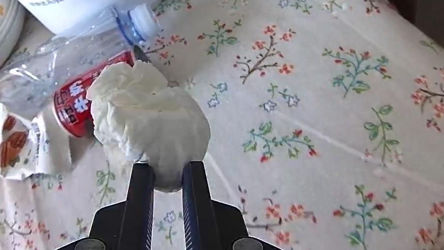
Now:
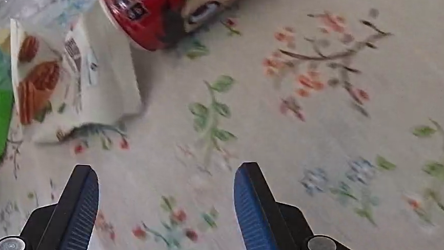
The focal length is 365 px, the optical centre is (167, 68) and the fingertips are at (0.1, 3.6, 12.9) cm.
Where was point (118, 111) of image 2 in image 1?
[58, 169]
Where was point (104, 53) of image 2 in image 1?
[53, 135]
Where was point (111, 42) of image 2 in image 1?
[57, 130]
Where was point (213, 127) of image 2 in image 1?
[106, 185]
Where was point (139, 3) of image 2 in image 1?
[73, 114]
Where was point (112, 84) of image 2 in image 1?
[56, 153]
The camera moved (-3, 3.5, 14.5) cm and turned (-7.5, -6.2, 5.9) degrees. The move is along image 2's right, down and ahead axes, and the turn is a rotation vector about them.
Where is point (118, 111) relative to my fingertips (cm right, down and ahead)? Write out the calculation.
Same point in image 1: (58, 169)
Lens distortion: too large to triangulate
Depth by eye ≈ 18.6 cm
Right of the camera = (x − centre x) × depth / focal length = (118 − 167) × 18.6 / 365 = -2.5 cm
Down from the camera = (y − centre y) × depth / focal length = (111 − 68) × 18.6 / 365 = 2.2 cm
From the fingertips = (right, down, depth) − fingertips = (-2.5, 2.2, 18.6) − (0.1, 3.6, 12.9) = (-2.6, -1.4, 5.7) cm
Would closing now pinch that exact spot? no
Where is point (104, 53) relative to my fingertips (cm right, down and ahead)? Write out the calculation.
Same point in image 1: (53, 135)
Lens distortion: too large to triangulate
Depth by eye ≈ 18.4 cm
Right of the camera = (x − centre x) × depth / focal length = (104 − 167) × 18.4 / 365 = -3.2 cm
Down from the camera = (y − centre y) × depth / focal length = (53 − 68) × 18.4 / 365 = -0.8 cm
From the fingertips = (right, down, depth) − fingertips = (-3.2, -0.8, 18.4) − (0.1, 3.6, 12.9) = (-3.3, -4.4, 5.5) cm
Would closing now pinch that exact spot? no
